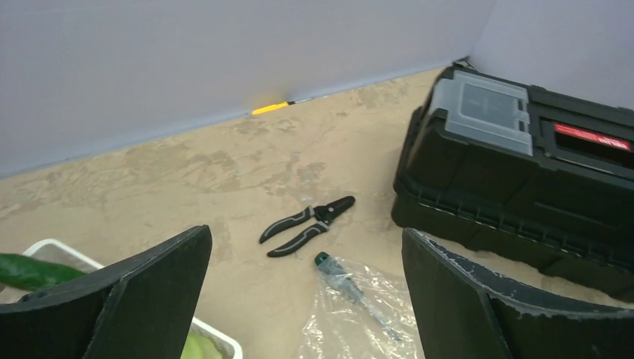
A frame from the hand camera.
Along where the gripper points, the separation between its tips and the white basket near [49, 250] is 11.5 centimetres.
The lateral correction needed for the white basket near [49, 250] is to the left.
